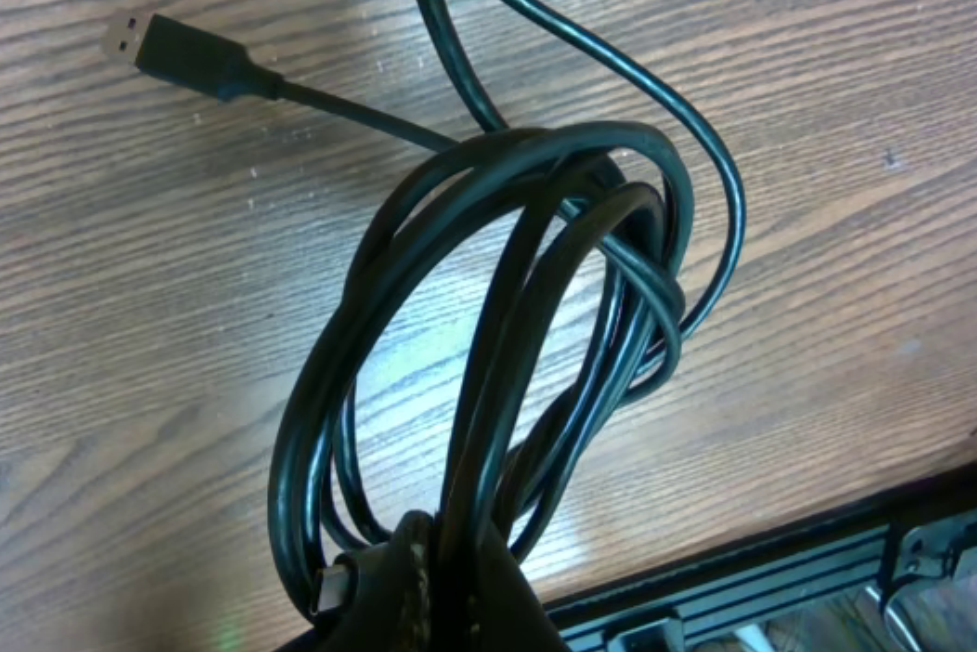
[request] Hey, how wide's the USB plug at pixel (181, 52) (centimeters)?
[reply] 1.6 cm.
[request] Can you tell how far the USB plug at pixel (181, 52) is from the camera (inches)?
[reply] 6.8 in.
